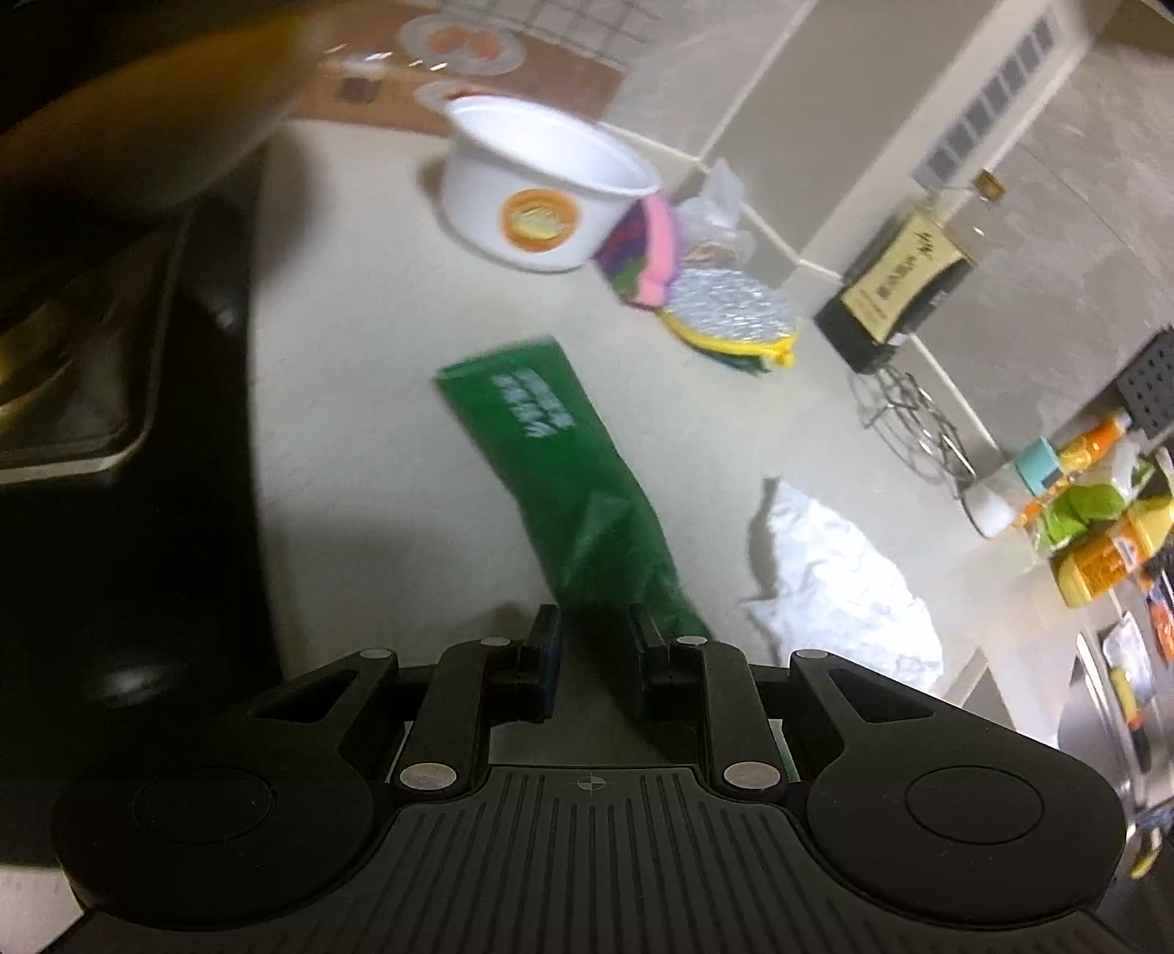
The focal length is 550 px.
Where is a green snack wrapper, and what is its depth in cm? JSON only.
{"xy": [566, 470], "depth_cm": 20.8}
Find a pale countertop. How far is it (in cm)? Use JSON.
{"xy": [353, 353], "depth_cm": 22.8}
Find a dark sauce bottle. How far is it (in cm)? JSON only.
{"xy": [903, 287], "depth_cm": 46.1}
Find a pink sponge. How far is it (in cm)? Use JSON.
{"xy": [654, 250], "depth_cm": 34.0}
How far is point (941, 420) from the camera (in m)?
0.498
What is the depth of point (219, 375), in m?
0.181
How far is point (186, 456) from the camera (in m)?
0.155
